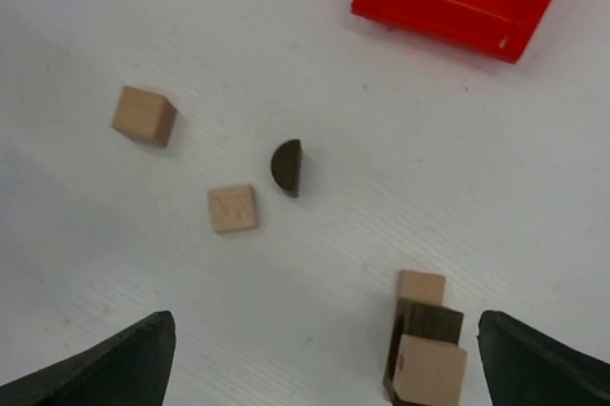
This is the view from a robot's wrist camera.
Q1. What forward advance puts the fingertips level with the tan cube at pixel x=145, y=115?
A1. 19.8 centimetres

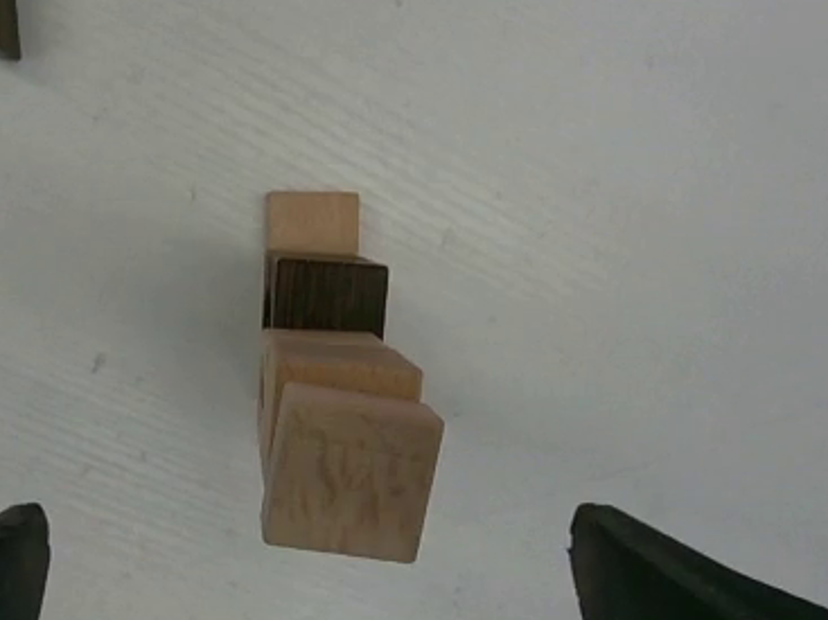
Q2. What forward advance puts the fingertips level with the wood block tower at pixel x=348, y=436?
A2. 1.7 centimetres

